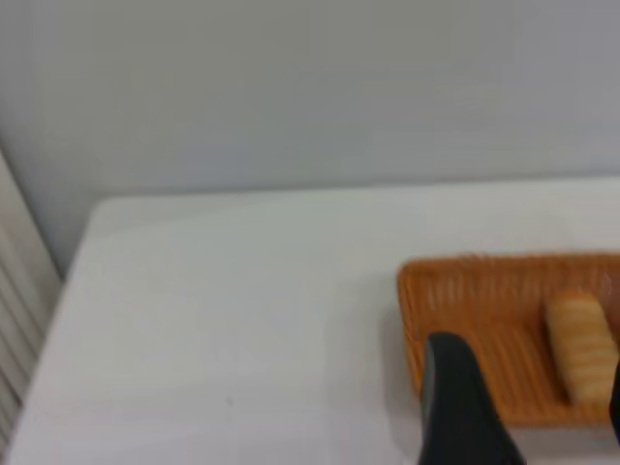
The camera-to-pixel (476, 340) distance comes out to 26.4 inches.
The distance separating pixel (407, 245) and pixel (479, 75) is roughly 9.4 inches.
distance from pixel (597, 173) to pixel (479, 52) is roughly 11.6 inches
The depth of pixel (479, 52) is 29.3 inches.
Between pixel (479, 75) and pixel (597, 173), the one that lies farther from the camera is pixel (597, 173).
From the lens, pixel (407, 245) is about 31.2 inches away.
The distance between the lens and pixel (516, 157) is 34.0 inches.
